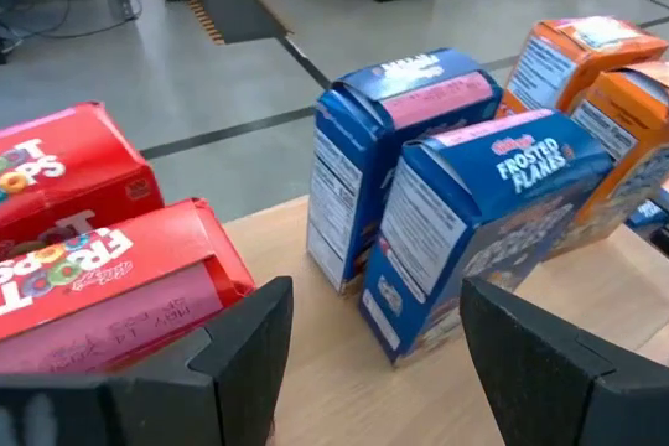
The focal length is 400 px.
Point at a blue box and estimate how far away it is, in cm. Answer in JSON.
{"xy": [415, 97], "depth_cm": 15.5}
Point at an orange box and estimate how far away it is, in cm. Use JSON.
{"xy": [655, 107], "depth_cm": 18.3}
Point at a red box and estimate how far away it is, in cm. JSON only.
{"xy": [50, 179], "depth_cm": 11.1}
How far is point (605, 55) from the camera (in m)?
0.211
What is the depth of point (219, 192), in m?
1.632
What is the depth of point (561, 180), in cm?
13.9
